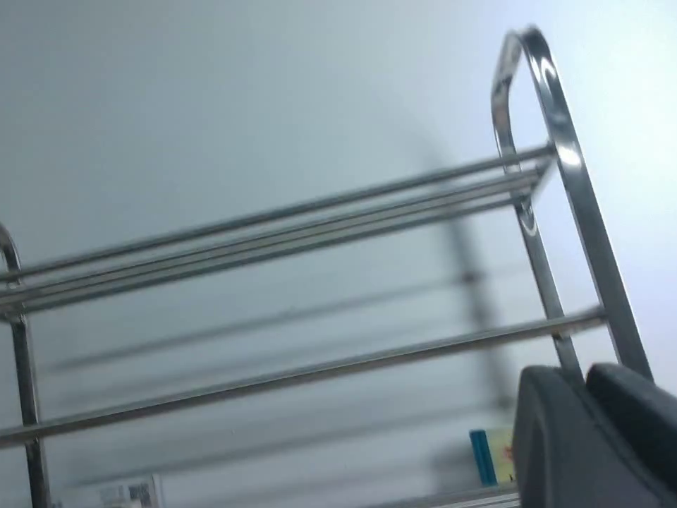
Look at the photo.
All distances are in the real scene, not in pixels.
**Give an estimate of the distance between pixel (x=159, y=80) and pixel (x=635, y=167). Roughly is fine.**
I get 560 mm.

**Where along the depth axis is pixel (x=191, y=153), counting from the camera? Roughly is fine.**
Looks like 756 mm.

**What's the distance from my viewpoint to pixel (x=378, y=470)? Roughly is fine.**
I'd estimate 650 mm.

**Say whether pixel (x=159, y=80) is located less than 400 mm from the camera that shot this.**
no

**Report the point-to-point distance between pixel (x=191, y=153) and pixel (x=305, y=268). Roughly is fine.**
The distance is about 202 mm.

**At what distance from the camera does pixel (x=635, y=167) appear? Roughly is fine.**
It's 708 mm away.

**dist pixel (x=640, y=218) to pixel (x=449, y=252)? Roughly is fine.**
It comes to 205 mm.

